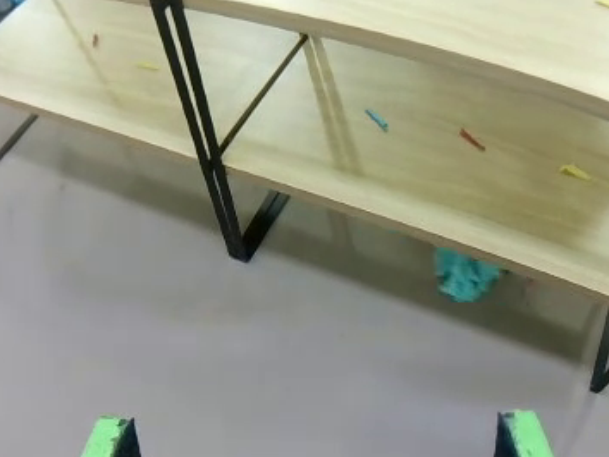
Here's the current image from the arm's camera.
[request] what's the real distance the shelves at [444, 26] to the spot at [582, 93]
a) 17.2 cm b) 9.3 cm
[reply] b) 9.3 cm
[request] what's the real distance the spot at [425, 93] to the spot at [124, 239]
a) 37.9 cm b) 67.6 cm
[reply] a) 37.9 cm
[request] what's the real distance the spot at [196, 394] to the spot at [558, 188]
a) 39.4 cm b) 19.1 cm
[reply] a) 39.4 cm
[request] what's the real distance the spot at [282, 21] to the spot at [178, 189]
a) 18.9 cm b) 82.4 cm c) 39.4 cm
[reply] c) 39.4 cm
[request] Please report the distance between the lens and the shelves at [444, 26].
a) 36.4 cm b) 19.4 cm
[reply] a) 36.4 cm
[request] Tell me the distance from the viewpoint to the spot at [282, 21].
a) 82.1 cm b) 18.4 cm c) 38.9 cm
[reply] c) 38.9 cm
